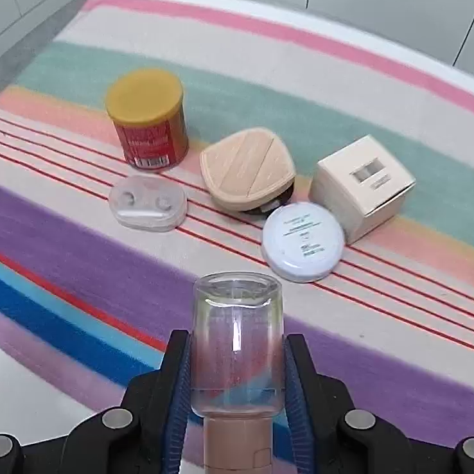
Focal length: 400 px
(1) is the printed lid @ [303, 243] more than 2 centimeters across
Return a boolean.
Solution: True
(2) right or left: where does the striped cloth @ [359, 56] have to go to get to the yellow lid @ [149, 121]?
Solution: left
(3) Okay, so there's the cream cardboard box @ [363, 191]. Is the striped cloth @ [359, 56] farther from the camera than that, or closer?
Solution: farther
(4) in the picture, is the striped cloth @ [359, 56] down or up relative to the printed lid @ [303, 243]?
Solution: up
(5) Compared with the cream cardboard box @ [363, 191], is the yellow lid @ [149, 121] further right or left in the photo?
Solution: left
(6) In the image, to move the striped cloth @ [359, 56] to the cream cardboard box @ [363, 191], is the direction down or up?
Solution: down
